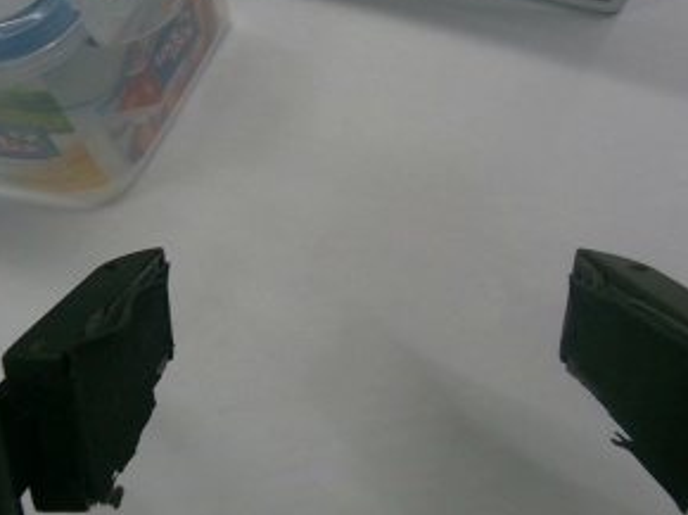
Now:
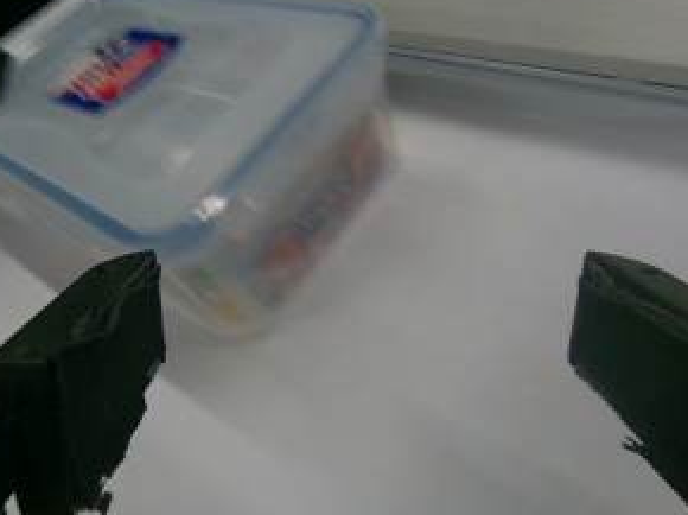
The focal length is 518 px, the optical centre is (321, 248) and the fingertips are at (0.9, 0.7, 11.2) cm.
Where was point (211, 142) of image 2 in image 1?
out of view
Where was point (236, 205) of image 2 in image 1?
out of view
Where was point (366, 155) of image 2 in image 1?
[204, 1]
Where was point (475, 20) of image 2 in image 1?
out of view
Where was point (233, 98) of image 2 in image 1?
out of view
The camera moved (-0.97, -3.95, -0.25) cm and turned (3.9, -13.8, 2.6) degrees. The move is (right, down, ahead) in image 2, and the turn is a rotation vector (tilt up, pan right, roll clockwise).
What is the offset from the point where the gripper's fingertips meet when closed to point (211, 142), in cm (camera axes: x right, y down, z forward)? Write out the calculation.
Match in image 1: out of view, so can't triangulate
Estimated depth ≈ 16.6 cm
Right of the camera = (x - centre x) · depth / focal length = (211 - 321) · 16.6 / 518 = -3.5 cm
Down from the camera = (y - centre y) · depth / focal length = (142 - 248) · 16.6 / 518 = -3.4 cm
From the fingertips = (right, down, depth) - fingertips = (-3.5, -3.4, 16.6) - (0.9, 0.7, 11.2) = (-4.4, -4.1, 5.4) cm
Between the fingers? no
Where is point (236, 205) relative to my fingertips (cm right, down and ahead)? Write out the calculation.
Match in image 1: out of view, so can't triangulate
Estimated depth ≈ 15.5 cm
Right of the camera = (x - centre x) · depth / focal length = (236 - 321) · 15.5 / 518 = -2.5 cm
Down from the camera = (y - centre y) · depth / focal length = (205 - 248) · 15.5 / 518 = -1.3 cm
From the fingertips = (right, down, depth) - fingertips = (-2.5, -1.3, 15.5) - (0.9, 0.7, 11.2) = (-3.4, -2.0, 4.3) cm
Between the fingers? no
